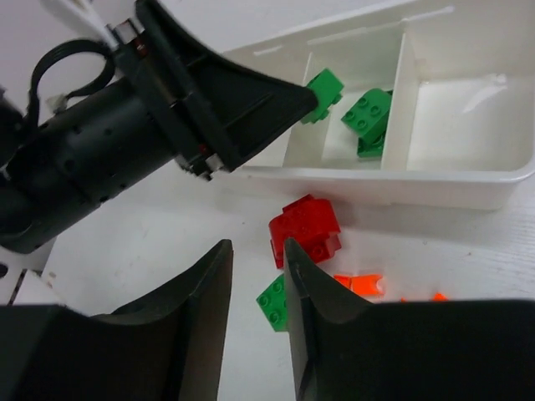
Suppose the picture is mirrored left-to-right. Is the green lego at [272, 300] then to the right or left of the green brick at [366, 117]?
right

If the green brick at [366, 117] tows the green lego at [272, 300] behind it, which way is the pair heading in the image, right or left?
right

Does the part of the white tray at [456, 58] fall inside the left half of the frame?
no

